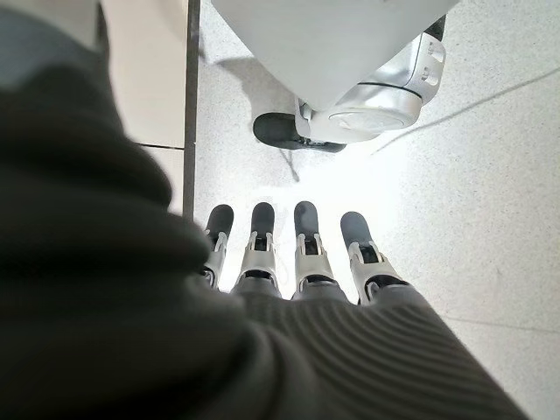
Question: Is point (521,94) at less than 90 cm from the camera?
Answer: Yes.

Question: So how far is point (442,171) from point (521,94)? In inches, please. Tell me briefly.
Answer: The segment joining point (442,171) and point (521,94) has a length of 6.9 in.

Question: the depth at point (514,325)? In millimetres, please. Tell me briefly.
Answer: Point (514,325) lies at roughly 503 mm from the camera.

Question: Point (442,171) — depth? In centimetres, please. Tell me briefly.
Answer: In this image, the depth of point (442,171) is roughly 48.7 cm.

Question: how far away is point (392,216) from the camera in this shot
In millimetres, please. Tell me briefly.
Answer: In this image, the depth of point (392,216) is roughly 522 mm.

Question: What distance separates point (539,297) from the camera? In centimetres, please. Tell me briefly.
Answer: Point (539,297) is at a depth of 48.4 cm.

